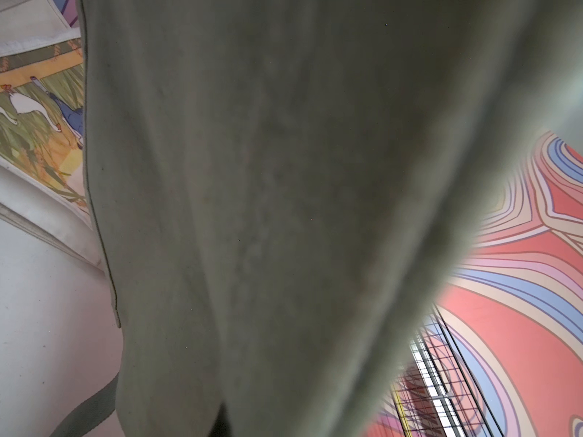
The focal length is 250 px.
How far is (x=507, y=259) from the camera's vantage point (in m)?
0.578

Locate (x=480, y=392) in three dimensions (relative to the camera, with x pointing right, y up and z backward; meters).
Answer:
(0.329, -0.288, -0.479)

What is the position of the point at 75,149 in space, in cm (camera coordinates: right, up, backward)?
(-32.6, 9.6, -33.0)

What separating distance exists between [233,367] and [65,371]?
1.163 ft

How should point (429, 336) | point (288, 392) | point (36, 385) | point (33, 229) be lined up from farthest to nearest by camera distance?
point (429, 336) > point (33, 229) > point (36, 385) > point (288, 392)

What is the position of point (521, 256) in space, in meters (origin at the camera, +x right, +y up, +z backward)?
(0.472, -0.073, -0.574)

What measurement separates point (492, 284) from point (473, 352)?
0.450 ft

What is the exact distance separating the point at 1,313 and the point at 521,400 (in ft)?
2.506

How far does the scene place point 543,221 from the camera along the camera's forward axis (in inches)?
23.41

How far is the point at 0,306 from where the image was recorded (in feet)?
0.739

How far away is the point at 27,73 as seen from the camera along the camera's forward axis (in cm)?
28.2

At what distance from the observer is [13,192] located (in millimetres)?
250

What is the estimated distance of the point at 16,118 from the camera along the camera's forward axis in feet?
0.835

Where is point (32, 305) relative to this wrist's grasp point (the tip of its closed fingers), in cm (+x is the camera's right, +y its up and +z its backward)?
(-29.7, -4.6, -16.0)

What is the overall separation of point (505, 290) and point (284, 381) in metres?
0.657

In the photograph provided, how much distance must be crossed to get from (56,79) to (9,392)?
382 millimetres

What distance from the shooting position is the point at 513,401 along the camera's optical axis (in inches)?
18.51

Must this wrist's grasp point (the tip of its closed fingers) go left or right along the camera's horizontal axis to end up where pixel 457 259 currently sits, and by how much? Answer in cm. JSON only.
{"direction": "right", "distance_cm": 4.8}

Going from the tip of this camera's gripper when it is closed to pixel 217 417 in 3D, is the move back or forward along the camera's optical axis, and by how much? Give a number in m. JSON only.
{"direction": "back", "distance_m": 0.022}

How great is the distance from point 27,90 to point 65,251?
0.670ft

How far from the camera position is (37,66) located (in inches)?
11.74

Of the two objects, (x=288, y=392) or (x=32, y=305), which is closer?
(x=288, y=392)

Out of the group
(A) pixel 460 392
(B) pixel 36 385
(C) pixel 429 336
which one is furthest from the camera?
(C) pixel 429 336

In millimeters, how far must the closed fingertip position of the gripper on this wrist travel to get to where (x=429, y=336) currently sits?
560

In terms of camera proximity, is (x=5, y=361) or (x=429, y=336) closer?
(x=5, y=361)

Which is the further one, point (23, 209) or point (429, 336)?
point (429, 336)

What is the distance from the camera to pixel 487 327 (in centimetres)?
52.8
